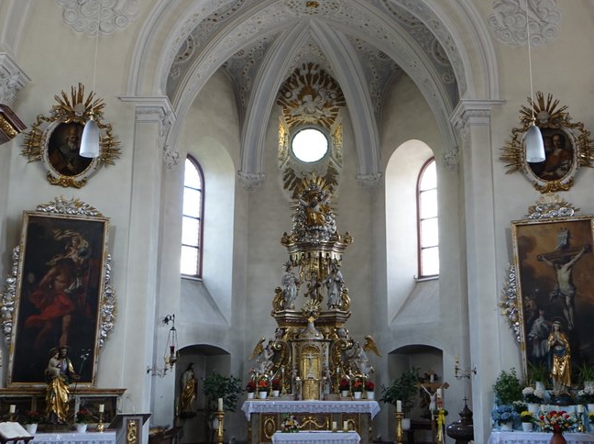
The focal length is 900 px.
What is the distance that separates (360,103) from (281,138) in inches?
84.5

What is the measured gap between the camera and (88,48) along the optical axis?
1478 cm

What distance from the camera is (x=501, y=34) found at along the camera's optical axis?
49.2ft

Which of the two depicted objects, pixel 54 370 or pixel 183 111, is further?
pixel 183 111

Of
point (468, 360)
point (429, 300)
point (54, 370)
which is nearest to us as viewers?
point (54, 370)

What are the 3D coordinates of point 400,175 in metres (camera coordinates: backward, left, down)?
(-21.22, -2.44, -1.10)

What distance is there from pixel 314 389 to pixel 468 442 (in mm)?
3293

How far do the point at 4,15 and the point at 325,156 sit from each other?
966cm

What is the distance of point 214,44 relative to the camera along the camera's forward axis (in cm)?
1763

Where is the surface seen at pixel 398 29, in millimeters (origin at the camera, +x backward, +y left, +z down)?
(-17673, -2011, -3811)

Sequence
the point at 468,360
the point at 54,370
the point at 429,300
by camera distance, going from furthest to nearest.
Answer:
the point at 429,300 → the point at 468,360 → the point at 54,370

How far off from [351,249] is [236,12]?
6464 mm

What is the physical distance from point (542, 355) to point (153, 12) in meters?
8.36

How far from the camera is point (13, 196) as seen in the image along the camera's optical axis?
14.0 meters

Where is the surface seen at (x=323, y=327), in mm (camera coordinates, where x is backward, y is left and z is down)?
(-18429, -537, 2144)

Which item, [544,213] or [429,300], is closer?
[544,213]

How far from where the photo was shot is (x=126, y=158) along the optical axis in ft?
47.7

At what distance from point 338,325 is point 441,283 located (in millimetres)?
2399

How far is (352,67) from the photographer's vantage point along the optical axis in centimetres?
2071

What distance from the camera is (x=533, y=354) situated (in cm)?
1373

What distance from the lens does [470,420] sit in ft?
52.9

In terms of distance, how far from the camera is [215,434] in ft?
58.4

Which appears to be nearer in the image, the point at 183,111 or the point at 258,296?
the point at 183,111
